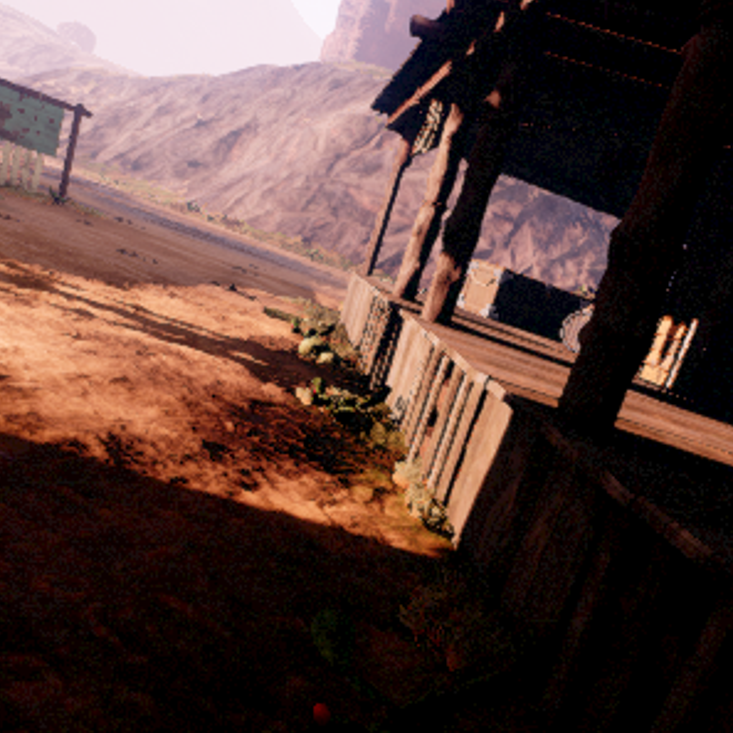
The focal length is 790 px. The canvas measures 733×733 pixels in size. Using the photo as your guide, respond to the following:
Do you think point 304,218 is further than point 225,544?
Yes

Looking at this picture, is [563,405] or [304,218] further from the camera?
[304,218]

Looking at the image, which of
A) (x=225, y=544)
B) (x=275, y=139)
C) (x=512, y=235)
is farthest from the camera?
(x=275, y=139)

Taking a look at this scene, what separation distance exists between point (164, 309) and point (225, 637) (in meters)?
7.43

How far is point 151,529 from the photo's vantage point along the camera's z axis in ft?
11.4

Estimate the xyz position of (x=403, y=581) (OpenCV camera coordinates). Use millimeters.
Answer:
(183, 1051, 3737)

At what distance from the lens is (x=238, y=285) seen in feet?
50.4

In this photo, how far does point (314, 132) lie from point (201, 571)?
52706mm

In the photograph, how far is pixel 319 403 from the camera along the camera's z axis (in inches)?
255

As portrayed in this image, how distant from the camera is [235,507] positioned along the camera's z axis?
405 centimetres

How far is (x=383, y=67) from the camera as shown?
237 feet

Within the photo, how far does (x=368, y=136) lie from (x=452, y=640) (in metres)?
50.9

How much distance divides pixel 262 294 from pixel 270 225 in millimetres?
31971

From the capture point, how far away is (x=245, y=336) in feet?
31.6

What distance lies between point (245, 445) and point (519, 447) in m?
2.04

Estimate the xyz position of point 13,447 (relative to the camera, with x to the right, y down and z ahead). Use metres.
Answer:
(-1.72, 0.42, 3.99)

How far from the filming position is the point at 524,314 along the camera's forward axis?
1360 cm

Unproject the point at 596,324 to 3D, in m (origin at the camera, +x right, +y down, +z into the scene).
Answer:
(1.07, -0.18, 3.65)

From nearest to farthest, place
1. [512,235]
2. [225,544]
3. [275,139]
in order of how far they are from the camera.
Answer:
[225,544], [512,235], [275,139]

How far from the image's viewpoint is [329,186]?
47.7 meters

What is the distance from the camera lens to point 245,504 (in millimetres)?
4163

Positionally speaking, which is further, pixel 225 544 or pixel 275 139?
pixel 275 139

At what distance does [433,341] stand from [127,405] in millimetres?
2297
